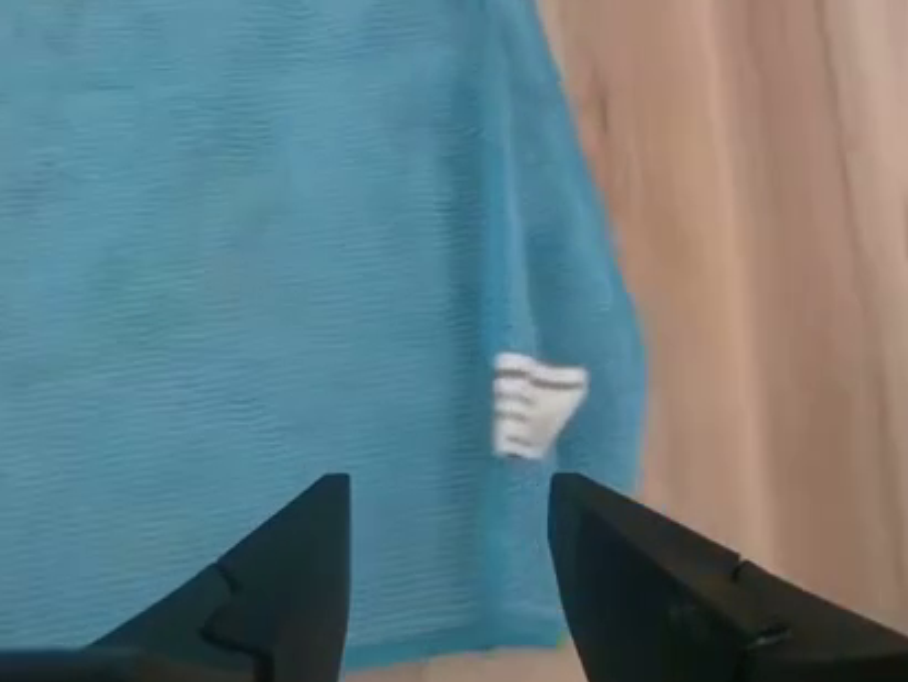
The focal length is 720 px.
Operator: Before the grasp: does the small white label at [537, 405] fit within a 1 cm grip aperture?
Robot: no
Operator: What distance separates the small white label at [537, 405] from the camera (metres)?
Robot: 0.171
